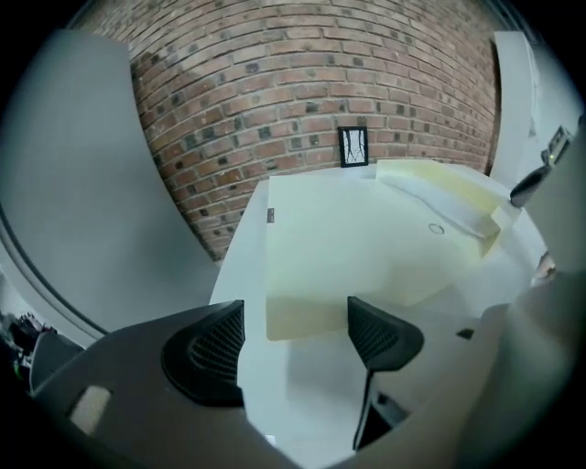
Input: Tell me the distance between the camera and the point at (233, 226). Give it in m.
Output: Depth: 0.642 m.
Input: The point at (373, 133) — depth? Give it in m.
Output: About 0.439 m.
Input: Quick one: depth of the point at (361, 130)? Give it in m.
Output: 0.419 m or so.
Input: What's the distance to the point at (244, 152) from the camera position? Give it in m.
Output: Approximately 0.453 m.
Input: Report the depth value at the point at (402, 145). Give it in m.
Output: 0.464 m or so.
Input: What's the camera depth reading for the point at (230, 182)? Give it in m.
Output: The camera is 0.513 m from the point at (230, 182).
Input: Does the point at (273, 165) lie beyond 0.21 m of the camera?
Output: yes
